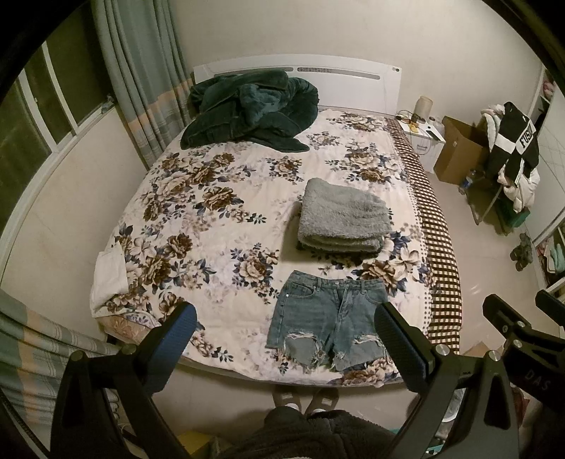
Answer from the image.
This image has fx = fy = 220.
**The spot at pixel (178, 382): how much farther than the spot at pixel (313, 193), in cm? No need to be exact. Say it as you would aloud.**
Nineteen centimetres

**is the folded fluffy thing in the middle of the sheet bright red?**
no, it's grey

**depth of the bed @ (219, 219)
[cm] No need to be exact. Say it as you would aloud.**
Ninety-two centimetres

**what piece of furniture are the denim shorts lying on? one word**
bed

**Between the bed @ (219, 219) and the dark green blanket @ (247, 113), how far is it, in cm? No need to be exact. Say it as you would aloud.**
Sixty-eight centimetres

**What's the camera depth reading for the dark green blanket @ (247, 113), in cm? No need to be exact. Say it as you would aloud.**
One hundred eleven centimetres

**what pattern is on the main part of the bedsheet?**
It has a print of brown flowers with dark leaves on a pale background.

